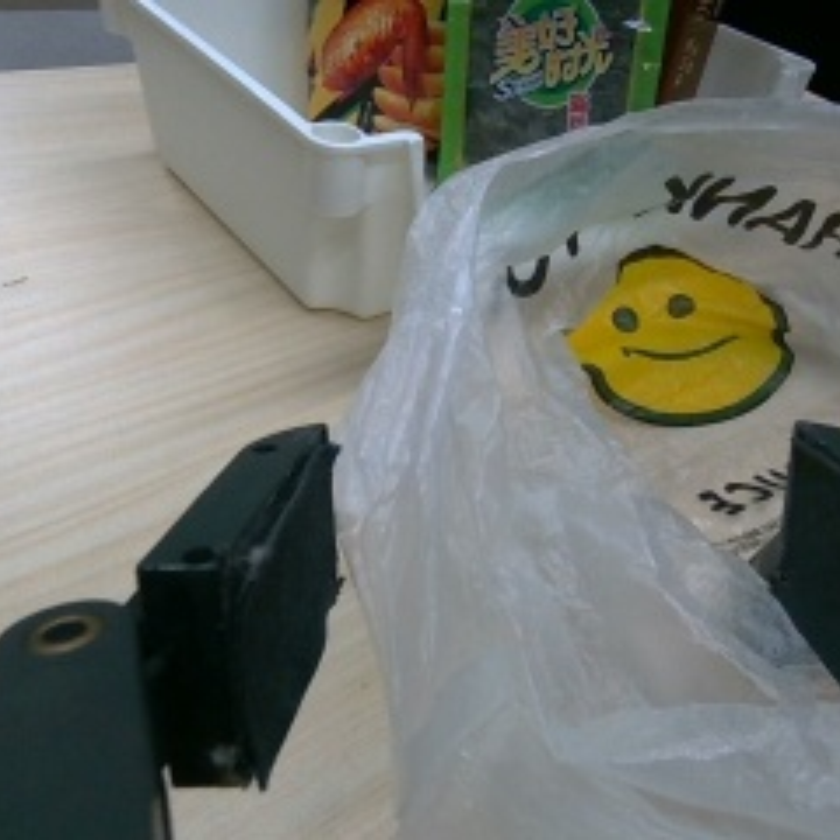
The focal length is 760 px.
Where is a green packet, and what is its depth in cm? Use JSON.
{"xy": [547, 61], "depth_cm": 34.7}
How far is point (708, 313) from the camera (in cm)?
31.8
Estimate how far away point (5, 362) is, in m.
0.251
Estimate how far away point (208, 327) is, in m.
0.282
